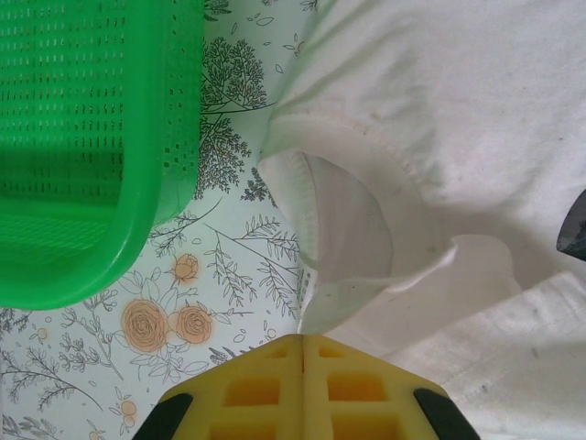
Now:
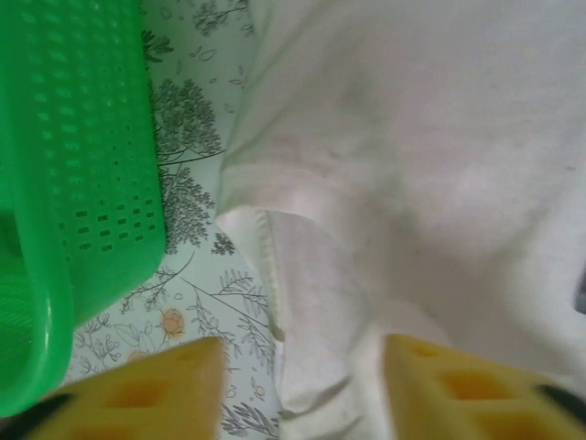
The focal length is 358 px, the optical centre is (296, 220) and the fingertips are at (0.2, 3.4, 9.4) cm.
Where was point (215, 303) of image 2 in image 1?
[236, 248]
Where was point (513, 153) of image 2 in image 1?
[519, 126]
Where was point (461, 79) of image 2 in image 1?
[485, 65]
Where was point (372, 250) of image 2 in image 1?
[401, 197]
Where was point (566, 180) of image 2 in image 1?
[557, 148]
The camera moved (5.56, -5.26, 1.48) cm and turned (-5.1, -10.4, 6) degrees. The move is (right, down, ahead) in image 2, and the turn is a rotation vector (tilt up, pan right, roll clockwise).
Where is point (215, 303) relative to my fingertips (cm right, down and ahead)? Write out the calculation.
In image 1: (236, 248)
Lens distortion: small
Corrected for the turn = (236, 248) rotated by (5.1, 10.4, -6) degrees = (303, 219)
Disparity in x = 303 - 215 = 88 px
Pixels from centre = 303 - 296 = 7 px
Depth = (focal length · move right - pixels from centre · move ahead) / disparity = (358 · 5.56 - 7 · 1.48) / 88 = (1990.48 - 10.36) / 88 = 1980.12 / 88 = 22.5 cm
Right of the camera = (x - centre x) · depth / focal length = (215 - 296) · 22.5 / 358 = -5.1 cm
Down from the camera = (y - centre y) · depth / focal length = (303 - 220) · 22.5 / 358 = 5.2 cm
From the fingertips = (right, down, depth) - fingertips = (-5.1, 5.2, 22.5) - (0.2, 3.4, 9.4) = (-5.3, 1.8, 13.1) cm
Would the fingertips close on that exact spot? no
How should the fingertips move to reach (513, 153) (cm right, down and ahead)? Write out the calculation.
In image 1: (519, 126)
Lens distortion: small
Corrected for the turn = (519, 126) rotated by (5.1, 10.4, -6) degrees = (616, 43)
Disparity in y = 43 - 153 = -110 px
Pixels from centre = 43 - 220 = -177 px
Depth = (focal length · move down - pixels from centre · move ahead) / disparity = (358 · (-5.26) - (-177) · 1.48) / (-110) = (-1883.08 - (-261.96)) / (-110) = -1621.12 / (-110) = 14.7 cm
Right of the camera = (x - centre x) · depth / focal length = (513 - 296) · 14.7 / 358 = 8.9 cm
Down from the camera = (y - centre y) · depth / focal length = (153 - 220) · 14.7 / 358 = -2.8 cm
From the fingertips = (right, down, depth) - fingertips = (8.9, -2.8, 14.7) - (0.2, 3.4, 9.4) = (8.7, -6.2, 5.3) cm
Would the fingertips close on that exact spot? no
